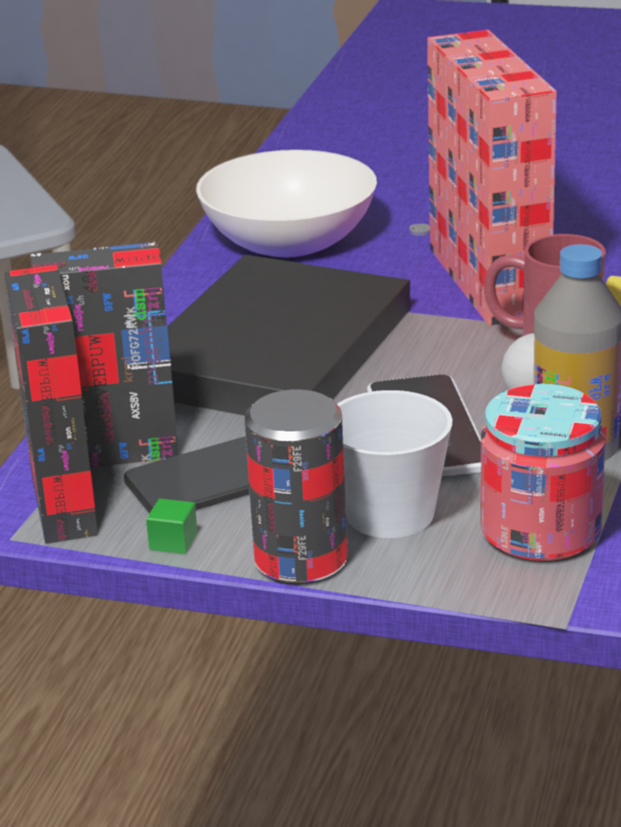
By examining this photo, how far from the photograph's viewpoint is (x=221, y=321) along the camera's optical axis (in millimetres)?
1601

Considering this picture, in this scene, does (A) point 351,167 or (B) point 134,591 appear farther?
(A) point 351,167

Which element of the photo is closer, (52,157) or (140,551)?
(140,551)

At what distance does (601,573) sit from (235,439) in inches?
12.58

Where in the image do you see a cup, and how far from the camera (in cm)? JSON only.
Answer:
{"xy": [397, 477], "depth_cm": 132.1}

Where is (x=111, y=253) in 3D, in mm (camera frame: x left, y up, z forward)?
(147, 118, 1402)

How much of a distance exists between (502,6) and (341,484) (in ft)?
4.169

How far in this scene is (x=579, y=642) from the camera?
1259 millimetres

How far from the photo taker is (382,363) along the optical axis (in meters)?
1.589

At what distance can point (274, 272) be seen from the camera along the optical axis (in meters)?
1.681

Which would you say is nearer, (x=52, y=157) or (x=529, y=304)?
(x=529, y=304)

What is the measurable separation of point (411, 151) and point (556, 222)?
23.6 cm

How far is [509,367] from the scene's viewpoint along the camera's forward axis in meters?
1.494

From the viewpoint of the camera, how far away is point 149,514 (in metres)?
1.347

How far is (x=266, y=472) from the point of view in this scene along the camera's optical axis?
127.0 cm

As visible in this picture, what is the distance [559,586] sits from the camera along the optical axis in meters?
1.297

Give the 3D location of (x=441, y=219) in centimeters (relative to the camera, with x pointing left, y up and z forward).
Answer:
(-11.9, 17.7, 172.8)

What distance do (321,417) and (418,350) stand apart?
35.3cm
